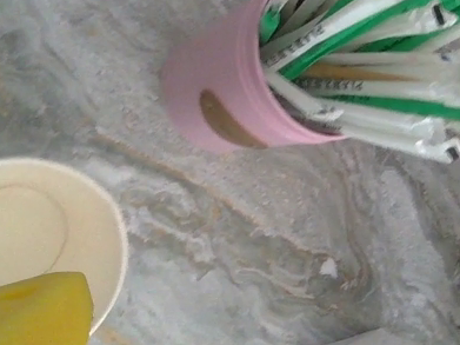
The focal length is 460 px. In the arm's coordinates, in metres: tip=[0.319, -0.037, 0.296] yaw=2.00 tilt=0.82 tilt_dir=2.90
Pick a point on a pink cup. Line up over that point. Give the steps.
Pink cup: at (220, 103)
Going straight down, the gripper lands at: (117, 243)
Error right in the image ≈ 0.068 m
Error up in the image ≈ 0.081 m
Image right, in the arm's axes = (cos(yaw), sin(yaw)) = (cos(2.00), sin(2.00)) = (-0.416, 0.909)
Image up, in the arm's axes = (-sin(yaw), cos(yaw)) = (-0.909, -0.416)
Move = error right · image right + error up · image up = 0.068 · (-0.416, 0.909) + 0.081 · (-0.909, -0.416) = (-0.102, 0.028) m
New position = tip + move = (0.319, -0.037) + (-0.102, 0.028) = (0.217, -0.009) m
Distance to move = √((-0.102)² + 0.028²) = 0.106 m
Lined up before the move (within 0.02 m)? 0.106 ≥ 0.02, so no
